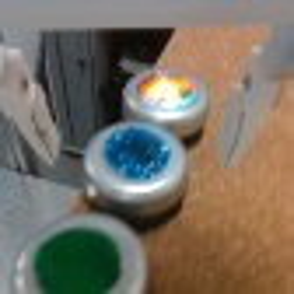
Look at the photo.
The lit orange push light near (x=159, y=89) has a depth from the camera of 28.3 centimetres.
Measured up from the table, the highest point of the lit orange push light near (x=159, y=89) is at 4.1 centimetres.
